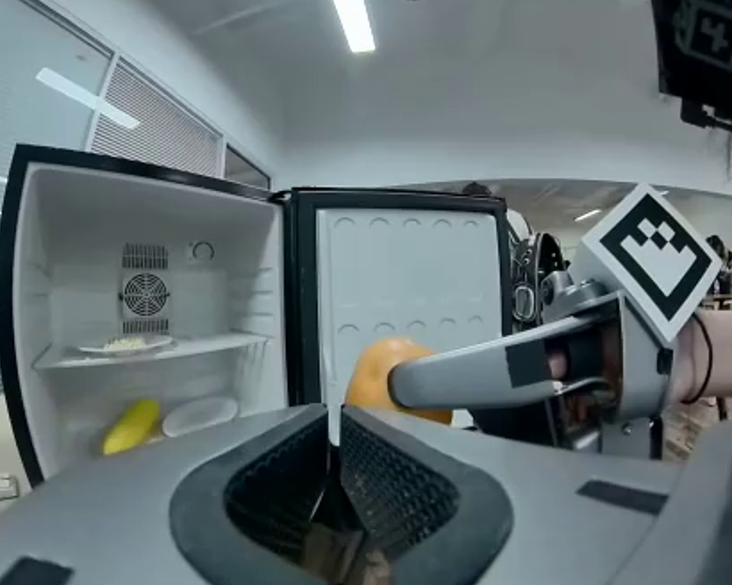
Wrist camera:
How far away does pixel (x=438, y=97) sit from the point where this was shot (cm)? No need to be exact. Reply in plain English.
From the viewpoint of this photo, pixel (x=438, y=97) is 239 cm away.
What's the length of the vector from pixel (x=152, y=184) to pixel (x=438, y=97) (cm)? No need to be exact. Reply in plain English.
Pixel (x=152, y=184) and pixel (x=438, y=97) are 303 cm apart.
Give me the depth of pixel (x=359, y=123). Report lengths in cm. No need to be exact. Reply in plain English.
From the viewpoint of this photo, pixel (x=359, y=123) is 257 cm away.
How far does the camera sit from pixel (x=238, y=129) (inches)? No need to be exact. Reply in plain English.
Relative to the camera, pixel (x=238, y=129) sits at a depth of 80 in.
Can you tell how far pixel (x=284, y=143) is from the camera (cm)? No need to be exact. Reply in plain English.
Looking through the camera, pixel (x=284, y=143) is about 273 cm away.
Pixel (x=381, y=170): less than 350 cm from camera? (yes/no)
yes
